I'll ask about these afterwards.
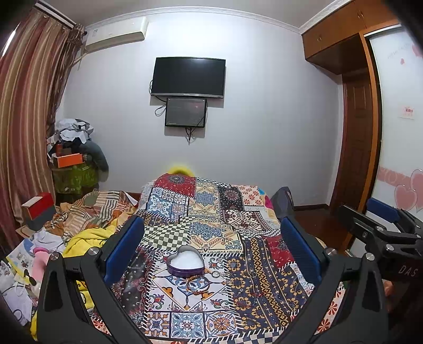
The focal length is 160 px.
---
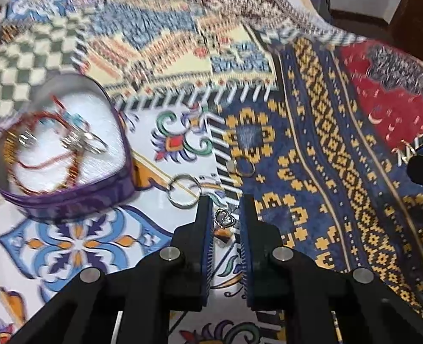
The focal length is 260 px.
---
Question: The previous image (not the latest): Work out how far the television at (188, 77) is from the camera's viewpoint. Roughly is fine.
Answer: I'd say 5 ft.

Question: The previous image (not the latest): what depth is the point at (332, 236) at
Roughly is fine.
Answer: 4 ft from the camera.

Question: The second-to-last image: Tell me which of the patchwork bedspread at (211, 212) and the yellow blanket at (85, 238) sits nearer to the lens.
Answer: The yellow blanket is closer.

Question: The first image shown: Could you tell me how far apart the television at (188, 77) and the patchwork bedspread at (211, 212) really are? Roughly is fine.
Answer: Roughly 4 ft.

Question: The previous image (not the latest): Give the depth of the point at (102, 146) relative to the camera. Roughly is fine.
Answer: Estimated at 5 ft.

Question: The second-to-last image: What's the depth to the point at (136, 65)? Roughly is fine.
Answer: 5 ft from the camera.

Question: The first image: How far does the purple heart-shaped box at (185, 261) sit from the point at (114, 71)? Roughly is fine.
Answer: Best guess: 6 ft.

